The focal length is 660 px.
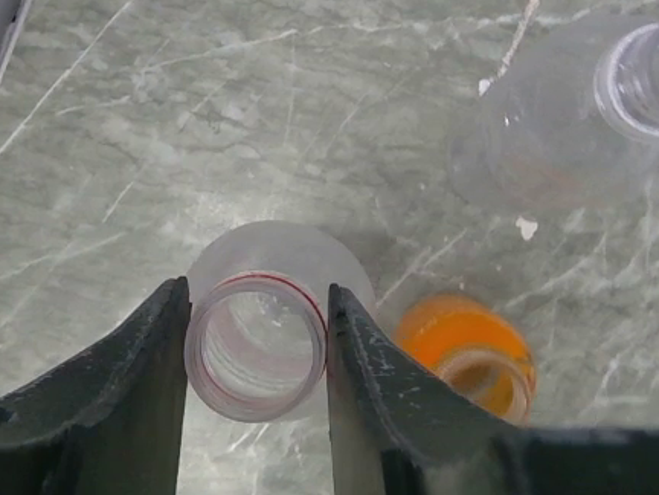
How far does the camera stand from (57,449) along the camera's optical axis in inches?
2.37

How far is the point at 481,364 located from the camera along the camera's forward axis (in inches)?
10.95

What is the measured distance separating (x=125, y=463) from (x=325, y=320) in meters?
0.081

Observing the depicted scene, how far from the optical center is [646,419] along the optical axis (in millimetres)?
379

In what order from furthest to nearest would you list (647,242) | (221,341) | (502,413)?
(647,242), (502,413), (221,341)

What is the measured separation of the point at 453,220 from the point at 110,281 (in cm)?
20.5

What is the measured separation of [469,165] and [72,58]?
24.4cm

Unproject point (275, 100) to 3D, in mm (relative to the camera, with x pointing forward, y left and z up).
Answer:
(382, 32, 86)

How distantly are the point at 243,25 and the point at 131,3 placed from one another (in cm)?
7.0

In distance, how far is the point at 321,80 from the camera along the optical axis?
0.381m

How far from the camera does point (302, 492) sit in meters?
0.386

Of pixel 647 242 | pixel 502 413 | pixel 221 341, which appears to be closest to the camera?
pixel 221 341

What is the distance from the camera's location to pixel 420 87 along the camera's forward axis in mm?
379

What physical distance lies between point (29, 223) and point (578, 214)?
1.056 feet

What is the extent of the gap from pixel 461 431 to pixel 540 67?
0.172 metres

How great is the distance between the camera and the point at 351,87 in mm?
380

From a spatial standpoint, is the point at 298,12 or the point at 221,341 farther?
the point at 298,12

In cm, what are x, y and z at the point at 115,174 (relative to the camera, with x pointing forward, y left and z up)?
(38.6, 12.9, 4.3)

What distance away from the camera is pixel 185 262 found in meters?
0.386

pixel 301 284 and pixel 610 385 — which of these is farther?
pixel 610 385

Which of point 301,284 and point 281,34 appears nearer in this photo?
point 301,284

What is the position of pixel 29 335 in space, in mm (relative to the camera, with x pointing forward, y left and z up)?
(390, 182, -53)

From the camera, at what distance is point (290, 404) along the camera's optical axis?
0.508 feet
